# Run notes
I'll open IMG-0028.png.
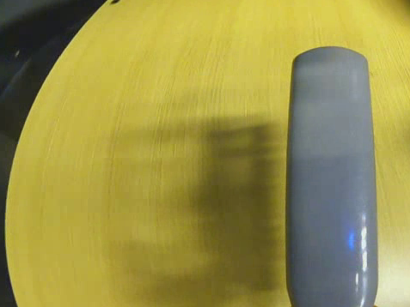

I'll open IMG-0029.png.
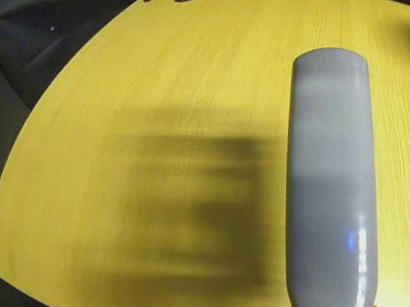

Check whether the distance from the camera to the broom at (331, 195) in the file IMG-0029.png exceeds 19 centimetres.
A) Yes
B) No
B)

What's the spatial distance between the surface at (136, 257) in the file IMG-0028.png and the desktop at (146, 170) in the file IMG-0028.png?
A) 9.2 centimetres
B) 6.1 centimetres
A)

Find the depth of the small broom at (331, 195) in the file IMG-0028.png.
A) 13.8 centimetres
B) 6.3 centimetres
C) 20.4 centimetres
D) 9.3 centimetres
D)

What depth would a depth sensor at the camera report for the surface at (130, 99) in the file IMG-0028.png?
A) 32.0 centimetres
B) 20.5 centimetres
A)

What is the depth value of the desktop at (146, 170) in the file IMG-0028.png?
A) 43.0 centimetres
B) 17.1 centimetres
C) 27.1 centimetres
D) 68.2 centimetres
C)

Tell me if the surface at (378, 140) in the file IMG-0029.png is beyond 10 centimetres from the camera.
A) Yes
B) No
A)

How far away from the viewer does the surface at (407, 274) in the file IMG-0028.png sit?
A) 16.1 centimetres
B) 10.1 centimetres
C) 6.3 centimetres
A)

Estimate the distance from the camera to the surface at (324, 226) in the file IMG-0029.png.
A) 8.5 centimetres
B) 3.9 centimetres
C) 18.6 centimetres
A)

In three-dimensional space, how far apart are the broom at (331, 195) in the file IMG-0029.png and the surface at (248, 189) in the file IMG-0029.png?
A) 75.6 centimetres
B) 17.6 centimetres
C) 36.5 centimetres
B)

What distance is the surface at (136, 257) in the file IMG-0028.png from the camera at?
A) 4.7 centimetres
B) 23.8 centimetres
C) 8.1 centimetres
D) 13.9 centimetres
B)

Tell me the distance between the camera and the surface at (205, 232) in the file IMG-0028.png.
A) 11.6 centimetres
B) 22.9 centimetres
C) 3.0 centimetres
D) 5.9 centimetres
B)

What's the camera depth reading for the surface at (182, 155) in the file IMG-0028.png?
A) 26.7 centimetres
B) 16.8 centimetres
A)

